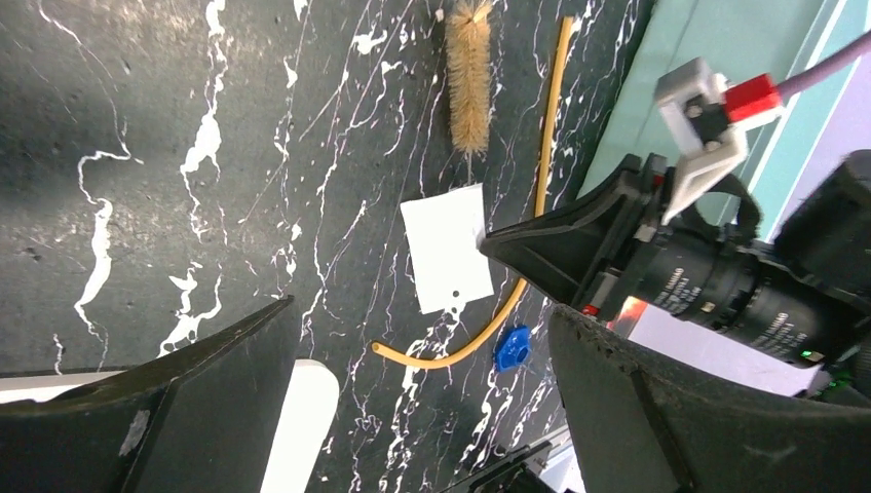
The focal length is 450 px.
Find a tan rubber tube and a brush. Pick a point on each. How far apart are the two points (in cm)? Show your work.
Tan rubber tube: pixel (382, 349), depth ≈ 33.5 cm
Brush: pixel (466, 30), depth ≈ 25.8 cm
Difference across the image ≈ 21.1 cm
Depth difference = 33.5 − 25.8 = 7.7 cm
Straight-line distance = √(difference across the image² + depth difference²) = √(21.1² + 7.7²) = 22.5 cm
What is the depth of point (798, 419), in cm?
4.8
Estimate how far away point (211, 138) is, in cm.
20.3
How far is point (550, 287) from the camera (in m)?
0.31
